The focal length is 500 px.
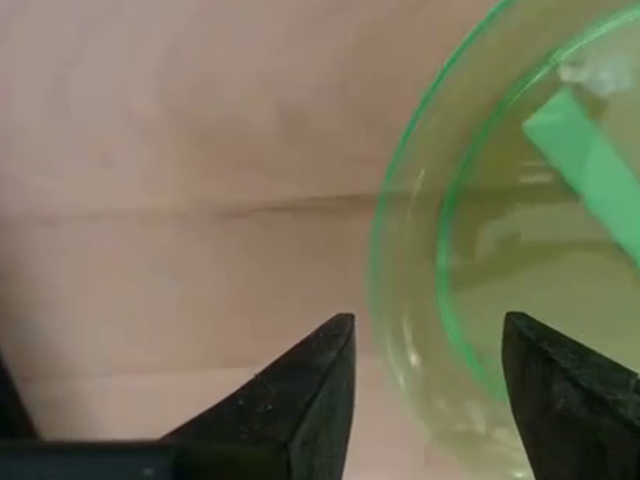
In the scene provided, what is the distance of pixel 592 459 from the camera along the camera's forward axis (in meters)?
0.07

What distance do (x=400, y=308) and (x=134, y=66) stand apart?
3.25 inches

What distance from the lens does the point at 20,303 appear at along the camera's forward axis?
139 millimetres

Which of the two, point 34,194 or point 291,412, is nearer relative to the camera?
point 291,412

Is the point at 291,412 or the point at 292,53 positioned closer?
the point at 291,412

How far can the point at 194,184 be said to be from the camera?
121 millimetres

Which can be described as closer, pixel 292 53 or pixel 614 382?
pixel 614 382

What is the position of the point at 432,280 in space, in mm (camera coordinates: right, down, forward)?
(29, 10, 127)

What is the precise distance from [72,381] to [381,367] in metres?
0.09

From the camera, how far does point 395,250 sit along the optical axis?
0.408 ft

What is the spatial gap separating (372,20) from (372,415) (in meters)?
0.11

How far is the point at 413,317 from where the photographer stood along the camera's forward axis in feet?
0.43

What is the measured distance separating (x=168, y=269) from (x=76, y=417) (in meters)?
0.06

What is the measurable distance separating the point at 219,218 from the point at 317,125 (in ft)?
0.11

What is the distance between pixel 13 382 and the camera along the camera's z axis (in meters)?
0.15

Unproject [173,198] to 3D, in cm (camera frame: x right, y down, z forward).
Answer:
(-3.4, -1.0, 12.3)

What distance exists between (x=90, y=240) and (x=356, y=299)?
66 millimetres

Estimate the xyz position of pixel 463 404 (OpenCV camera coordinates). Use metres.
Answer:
(0.042, 0.048, 0.142)

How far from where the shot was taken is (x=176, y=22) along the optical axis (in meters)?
0.11

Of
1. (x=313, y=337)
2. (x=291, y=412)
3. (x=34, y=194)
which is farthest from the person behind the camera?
(x=34, y=194)

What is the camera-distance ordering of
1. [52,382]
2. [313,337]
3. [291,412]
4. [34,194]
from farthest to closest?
[52,382]
[34,194]
[313,337]
[291,412]

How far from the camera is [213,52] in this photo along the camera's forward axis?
4.25 inches

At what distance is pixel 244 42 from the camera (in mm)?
107
